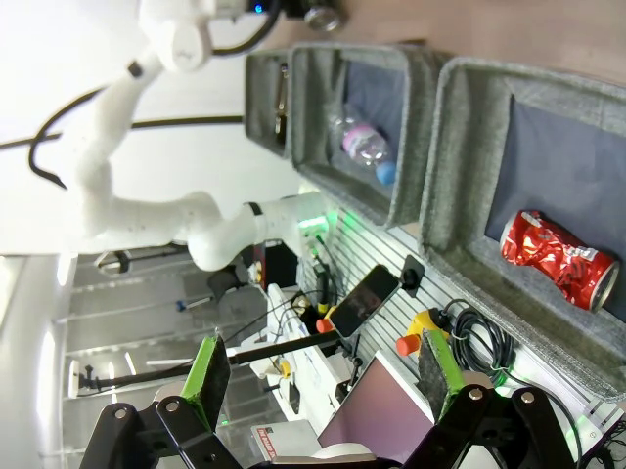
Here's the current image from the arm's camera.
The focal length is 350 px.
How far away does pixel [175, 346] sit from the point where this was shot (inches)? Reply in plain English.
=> It's about 135.1 inches away.
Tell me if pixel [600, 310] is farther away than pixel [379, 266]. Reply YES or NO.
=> NO.
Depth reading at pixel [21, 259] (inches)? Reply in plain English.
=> It's roughly 107.6 inches from the lens.
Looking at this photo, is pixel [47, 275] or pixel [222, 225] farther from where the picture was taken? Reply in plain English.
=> Pixel [47, 275] is the more distant one.
